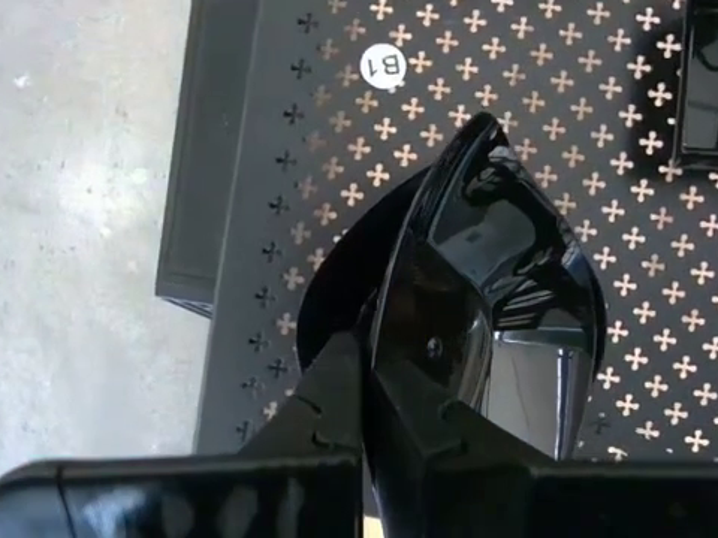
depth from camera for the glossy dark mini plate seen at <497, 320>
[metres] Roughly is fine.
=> That's 0.13 metres.
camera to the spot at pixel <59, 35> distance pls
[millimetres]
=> The depth is 1128 millimetres.
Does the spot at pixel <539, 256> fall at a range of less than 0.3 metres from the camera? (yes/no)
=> Yes
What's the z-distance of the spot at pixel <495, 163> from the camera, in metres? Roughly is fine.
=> I'd estimate 0.12 metres.
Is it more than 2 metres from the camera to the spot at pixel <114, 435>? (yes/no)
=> No
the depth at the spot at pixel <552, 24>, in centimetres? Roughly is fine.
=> Depth: 17 centimetres.
